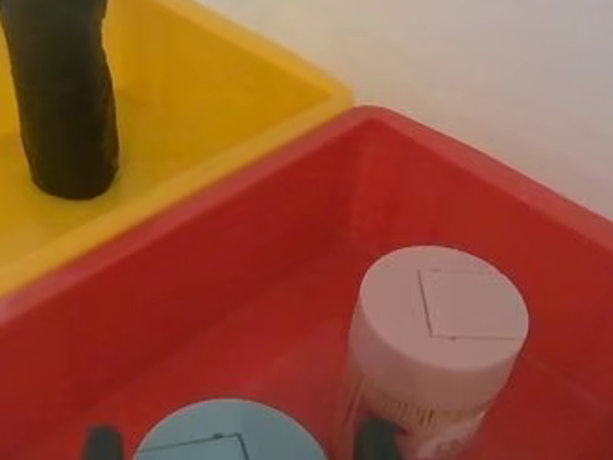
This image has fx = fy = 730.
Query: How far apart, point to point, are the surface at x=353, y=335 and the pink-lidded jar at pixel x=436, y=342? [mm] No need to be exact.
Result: About 27 mm
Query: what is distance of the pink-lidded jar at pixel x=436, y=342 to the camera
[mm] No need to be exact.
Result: About 211 mm
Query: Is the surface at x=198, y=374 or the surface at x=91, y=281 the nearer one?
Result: The surface at x=91, y=281
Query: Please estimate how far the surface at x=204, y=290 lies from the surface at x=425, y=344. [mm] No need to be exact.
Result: About 108 mm
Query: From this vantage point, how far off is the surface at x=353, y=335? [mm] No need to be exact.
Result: About 226 mm
